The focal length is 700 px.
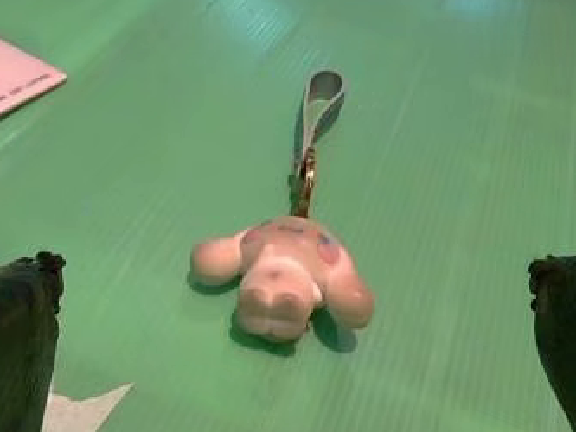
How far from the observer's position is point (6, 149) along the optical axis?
0.796 feet

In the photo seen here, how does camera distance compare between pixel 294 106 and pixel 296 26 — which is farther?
pixel 296 26

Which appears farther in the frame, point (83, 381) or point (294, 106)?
point (294, 106)

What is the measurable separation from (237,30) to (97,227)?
5.70 inches

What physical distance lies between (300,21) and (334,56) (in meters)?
0.034

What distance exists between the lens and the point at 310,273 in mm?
197

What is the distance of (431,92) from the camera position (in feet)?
1.046

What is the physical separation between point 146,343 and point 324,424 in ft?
0.176

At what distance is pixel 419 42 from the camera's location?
0.352 metres

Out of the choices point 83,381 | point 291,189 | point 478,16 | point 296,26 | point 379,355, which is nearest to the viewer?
point 83,381

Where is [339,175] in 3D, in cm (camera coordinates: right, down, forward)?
(1.9, -1.5, 26.4)

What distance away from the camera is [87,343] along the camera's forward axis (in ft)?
0.634

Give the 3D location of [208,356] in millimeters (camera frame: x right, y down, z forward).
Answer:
(-23, 40, 198)

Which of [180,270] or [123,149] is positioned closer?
[180,270]

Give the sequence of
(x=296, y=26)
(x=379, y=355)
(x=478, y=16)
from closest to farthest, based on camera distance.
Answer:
(x=379, y=355), (x=296, y=26), (x=478, y=16)

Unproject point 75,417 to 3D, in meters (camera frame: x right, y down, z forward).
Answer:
(-0.054, 0.051, 0.178)

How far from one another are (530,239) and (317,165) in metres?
0.081

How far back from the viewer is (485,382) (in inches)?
8.15

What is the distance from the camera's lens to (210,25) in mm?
330

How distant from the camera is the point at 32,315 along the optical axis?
85mm

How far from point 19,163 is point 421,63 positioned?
0.192 meters

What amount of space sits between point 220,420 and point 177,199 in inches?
3.31

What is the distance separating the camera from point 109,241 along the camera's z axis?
0.728 ft
